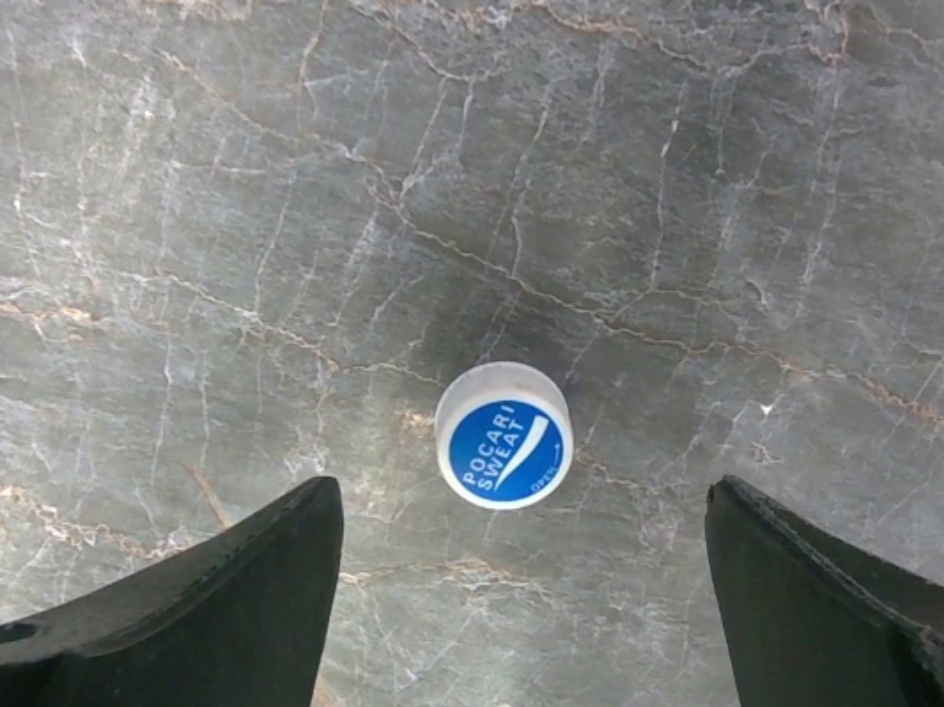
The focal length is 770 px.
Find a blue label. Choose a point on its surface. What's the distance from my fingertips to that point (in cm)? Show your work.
Where the fingertips would meet: at (523, 492), depth ≈ 15.0 cm
Blue label: at (505, 438), depth ≈ 16.1 cm
Ahead = object depth - fingertip depth = 16.1 - 15.0 = 1.1 cm
Right of the fingertips ≈ -0.4 cm
Down from the fingertips ≈ -1.0 cm
Total distance = sqrt(ahead^2 + right^2 + down^2) = sqrt(1.1^2 + (-0.4)^2 + (-1.0)^2) = 1.5 cm
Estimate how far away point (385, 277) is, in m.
0.160
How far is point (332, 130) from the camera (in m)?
0.147
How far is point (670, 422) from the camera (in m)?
0.181
